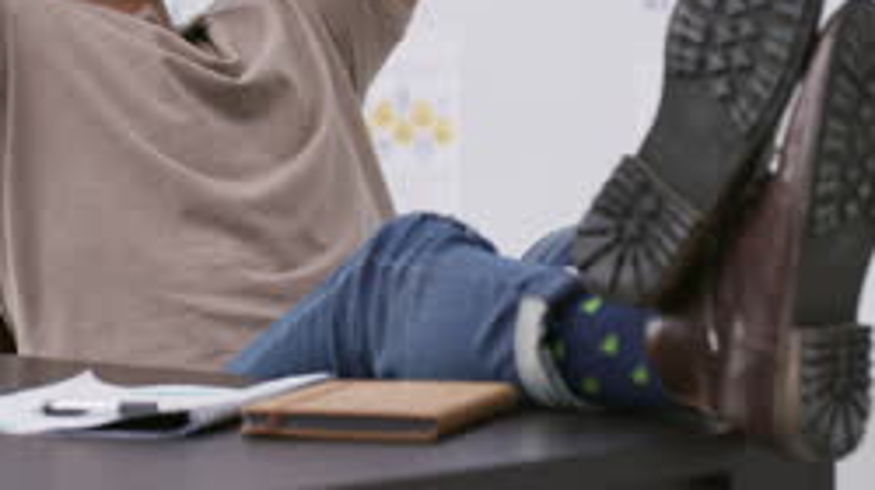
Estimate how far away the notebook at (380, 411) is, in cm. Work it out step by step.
Edge pixels: (246, 409), (507, 412)
Physical size parallel to the image plane ~ 16.6 cm
Apparent size = sqrt((507 - 246)**2 + (412 - 409)**2) = 261 px
Focal length ~ 3890 px
Depth = focal length * physical size / apparent size = 3890 * 16.6 / 261 = 247.4 cm
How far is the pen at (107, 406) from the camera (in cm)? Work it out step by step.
Edge pixels: (40, 408), (159, 410)
Physical size parallel to the image plane ~ 7.8 cm
Apparent size = sqrt((159 - 40)**2 + (410 - 408)**2) = 119 px
Depth = focal length * physical size / apparent size = 3890 * 7.8 / 119 = 255.0 cm
